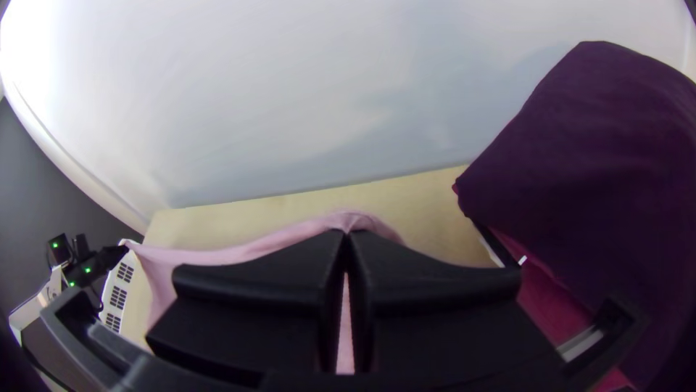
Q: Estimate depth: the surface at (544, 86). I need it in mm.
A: 128 mm
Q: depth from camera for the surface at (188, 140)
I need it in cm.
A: 41.1 cm
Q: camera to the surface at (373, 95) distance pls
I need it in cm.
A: 30.5 cm
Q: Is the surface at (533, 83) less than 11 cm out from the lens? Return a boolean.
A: false
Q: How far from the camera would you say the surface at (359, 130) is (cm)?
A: 35.1 cm
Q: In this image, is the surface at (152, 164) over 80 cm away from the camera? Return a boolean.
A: false
